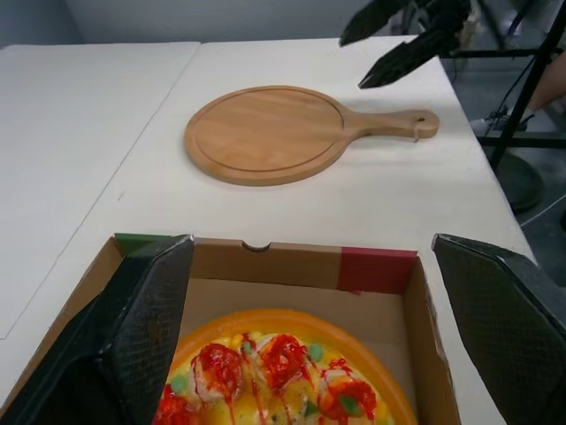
Along the viewing direction, how far away is point column 78, row 258? Report lengths in mm. Answer: 313 mm.
Give an estimate of the distance between point column 368, row 20 and point column 78, row 258. Report lengths in mm. Answer: 339 mm.
Can you measure point column 215, row 400 to point column 163, row 280? Report lengths in mm. Answer: 162 mm.
Quick check: how far is point column 63, row 269 from point column 213, row 191? Report lengths in mm. Answer: 151 mm.
Range to point column 163, row 280? Report lengths in mm. Answer: 76 mm.
